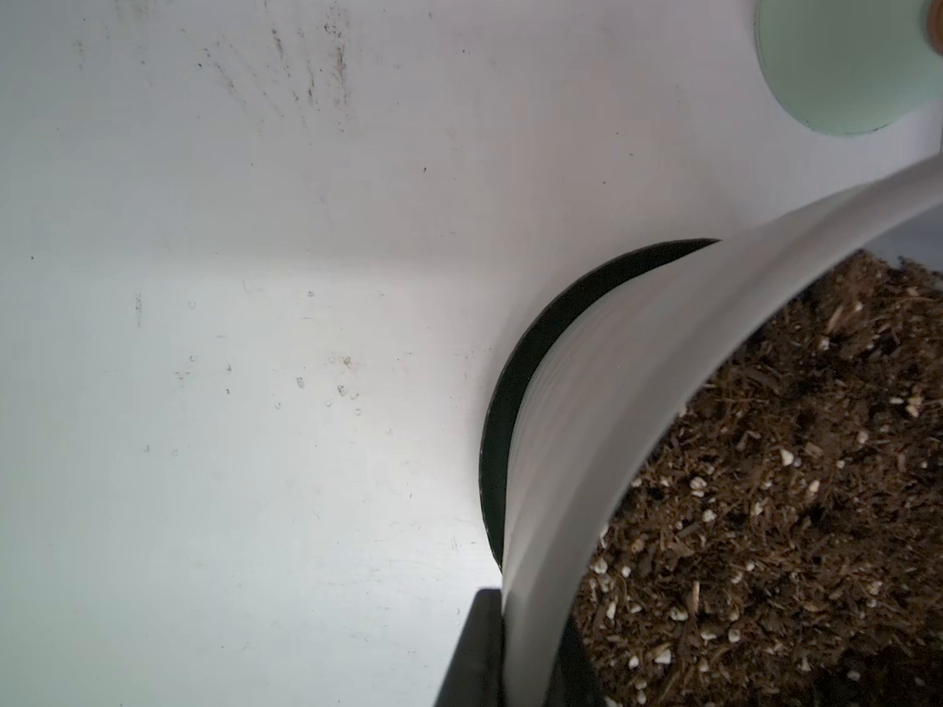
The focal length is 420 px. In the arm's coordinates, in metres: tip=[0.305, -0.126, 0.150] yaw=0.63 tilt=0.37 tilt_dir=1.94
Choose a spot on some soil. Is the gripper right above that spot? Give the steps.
Soil: at (824, 540)
Spot straight below the gripper: (525, 607)
Offset right in the image ≈ 0.116 m
Offset up in the image ≈ -0.015 m (measured in the arm's xy plane; from this camera angle, the point appears above the landing spot)
Image right, in the arm's axes = (cos(yaw), sin(yaw)) = (cos(0.63), sin(0.63)) = (0.808, 0.589)
Image up, in the arm's axes = (-sin(yaw), cos(yaw)) = (-0.589, 0.808)
Move = offset right * image right + offset up * image up = 0.116 * (0.808, 0.589) + (-0.015) * (-0.589, 0.808) = (0.103, 0.056) m
New position = tip + move = (0.305, -0.126) + (0.103, 0.056) = (0.408, -0.070) m
Distance to move = sqrt(0.103^2 + 0.056^2) = 0.117 m
Lined up (within 0.02 m)? 0.117 >= 0.02, so no
